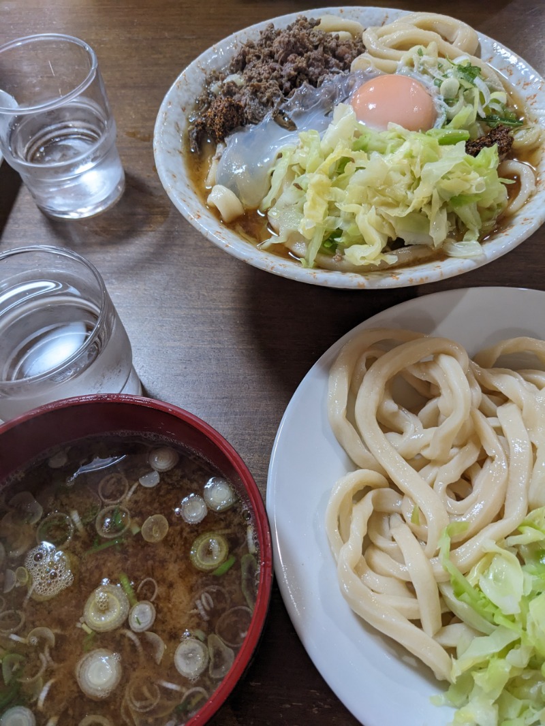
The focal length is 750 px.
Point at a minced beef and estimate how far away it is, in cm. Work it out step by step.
Pixel: (268, 76)
Edge pixels: (189, 125), (360, 39)
Size in pixels = √((360 − 189)² + (125 − 39)²) = 191 px
Actual size ≈ 10.2 cm
Depth = focal length × actual size ÷ size in pixels = 750 × 10.2 ÷ 191 = 40.1 cm
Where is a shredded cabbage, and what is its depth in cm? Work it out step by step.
Pixel: (382, 191)
Edge pixels: (269, 191), (504, 191)
Size in pixels = 504 − 269 = 235 px
Actual size ≈ 10.6 cm
Depth = focal length × actual size ÷ size in pixels = 750 × 10.6 ÷ 235 = 33.8 cm
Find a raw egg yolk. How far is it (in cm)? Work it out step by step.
Pixel: (394, 103)
Edge pixels: (351, 97), (434, 109)
Size in pixels = √((434 − 351)² + (109 − 97)²) = 84 px
Actual size ≈ 4.2 cm
Depth = focal length × actual size ÷ size in pixels = 750 × 4.2 ÷ 84 = 37.5 cm
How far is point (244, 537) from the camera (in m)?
0.272
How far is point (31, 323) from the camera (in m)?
0.332
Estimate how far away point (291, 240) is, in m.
0.357
